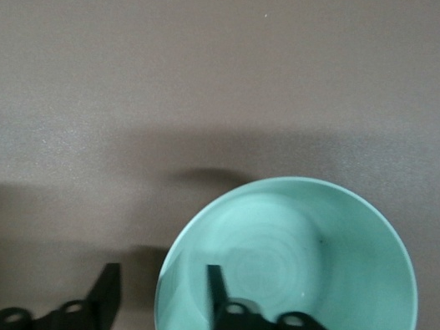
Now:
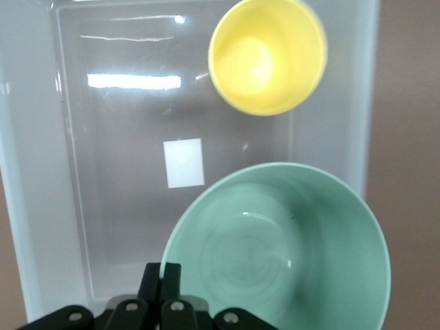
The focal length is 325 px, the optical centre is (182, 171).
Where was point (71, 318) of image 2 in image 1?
on the gripper
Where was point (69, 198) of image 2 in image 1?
out of view
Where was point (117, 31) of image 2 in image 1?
out of view
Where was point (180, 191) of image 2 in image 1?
out of view
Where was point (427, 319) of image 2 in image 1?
out of view
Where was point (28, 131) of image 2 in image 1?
out of view
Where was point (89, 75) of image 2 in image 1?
out of view
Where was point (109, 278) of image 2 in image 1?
out of view
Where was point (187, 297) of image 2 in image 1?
on the gripper
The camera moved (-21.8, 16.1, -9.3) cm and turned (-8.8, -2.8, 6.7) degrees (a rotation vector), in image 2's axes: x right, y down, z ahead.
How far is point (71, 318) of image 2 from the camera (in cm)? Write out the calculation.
Same point in image 1: it moves with the camera, so can't triangulate
Depth by eye ≈ 10.8 cm
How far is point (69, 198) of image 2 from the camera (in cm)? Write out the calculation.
Same point in image 1: out of view, so can't triangulate
Depth by eye ≈ 31.9 cm
